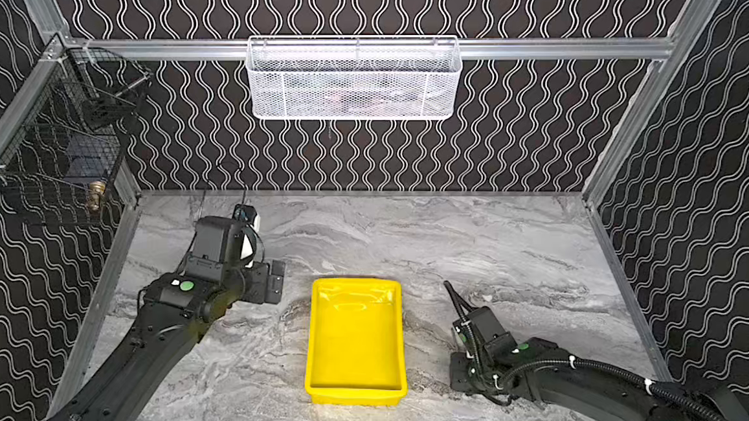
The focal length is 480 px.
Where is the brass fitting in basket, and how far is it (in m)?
(96, 187), 0.829 m
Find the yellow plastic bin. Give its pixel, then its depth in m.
(357, 355), 0.930 m
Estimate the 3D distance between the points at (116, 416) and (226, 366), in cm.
49.7
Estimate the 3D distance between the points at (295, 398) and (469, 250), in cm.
52.1
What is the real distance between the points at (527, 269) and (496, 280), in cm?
8.4
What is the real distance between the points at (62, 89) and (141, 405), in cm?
77.4
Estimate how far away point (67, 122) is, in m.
0.999
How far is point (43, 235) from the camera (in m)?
0.906
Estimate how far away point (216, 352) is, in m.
0.962
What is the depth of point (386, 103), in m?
0.911
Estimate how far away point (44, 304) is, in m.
0.909
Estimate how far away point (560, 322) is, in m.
1.003
